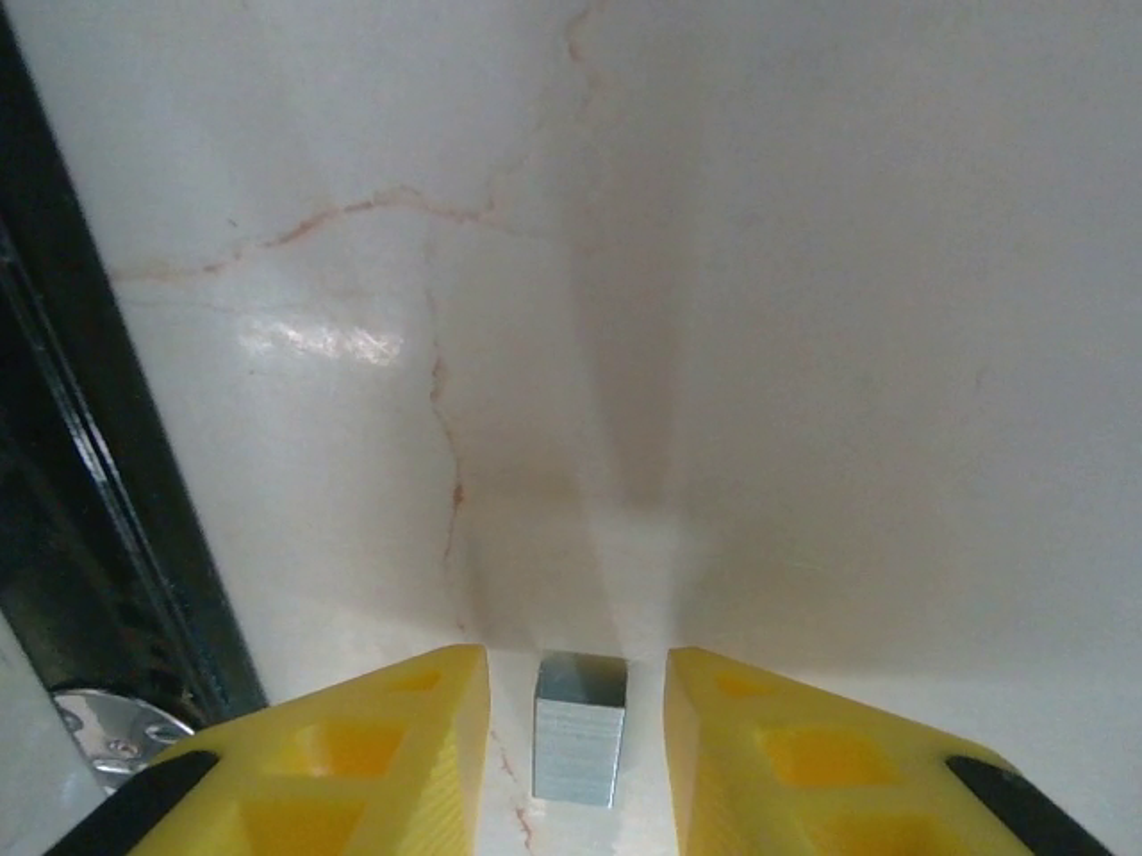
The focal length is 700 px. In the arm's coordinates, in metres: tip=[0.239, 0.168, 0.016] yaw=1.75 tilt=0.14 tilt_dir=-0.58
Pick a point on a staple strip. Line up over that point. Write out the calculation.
Staple strip: at (580, 732)
Going straight down, the gripper lands at: (580, 654)
Error right in the picture ≈ 0.000 m
Error up in the picture ≈ -0.017 m
Picture right, in the arm's axes = (cos(yaw), sin(yaw)) = (cos(1.75), sin(1.75)) = (-0.178, 0.984)
Picture up, in the arm's axes = (-sin(yaw), cos(yaw)) = (-0.984, -0.178)
Move = error right · picture right + error up · picture up = 0.000 · (-0.178, 0.984) + (-0.017) · (-0.984, -0.178) = (0.017, 0.003) m
Target = tip + move = (0.239, 0.168) + (0.017, 0.003) = (0.256, 0.171) m
Distance to move = √(0.017² + 0.003²) = 0.017 m
Lined up before moving (within 0.02 m)? 0.017 < 0.02, so yes
